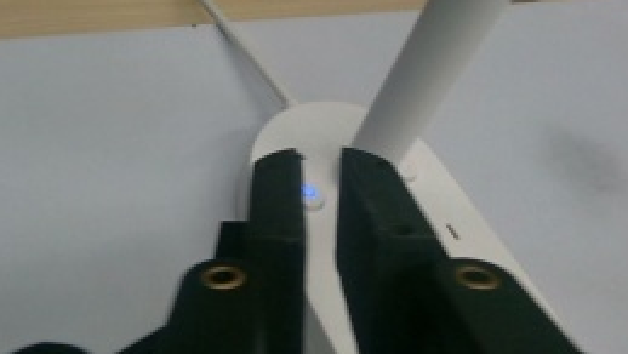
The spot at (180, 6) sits 35.4 centimeters from the camera.
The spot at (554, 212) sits 31.1 centimeters from the camera.
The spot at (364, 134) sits 21.0 centimeters from the camera.
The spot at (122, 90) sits 26.9 centimeters from the camera.
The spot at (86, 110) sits 25.5 centimeters from the camera.
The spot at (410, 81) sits 18.4 centimeters from the camera.
